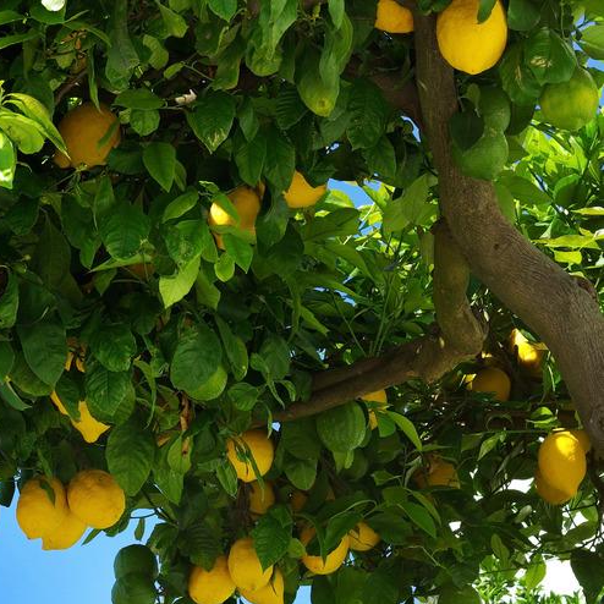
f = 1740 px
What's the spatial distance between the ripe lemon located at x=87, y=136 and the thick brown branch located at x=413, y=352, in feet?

1.7ft.

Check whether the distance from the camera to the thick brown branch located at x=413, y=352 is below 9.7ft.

Yes.

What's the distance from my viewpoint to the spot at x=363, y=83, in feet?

6.2ft.

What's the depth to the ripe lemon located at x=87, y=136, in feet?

6.1ft.

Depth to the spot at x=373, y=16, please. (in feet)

5.9ft.

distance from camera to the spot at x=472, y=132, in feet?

6.1ft.

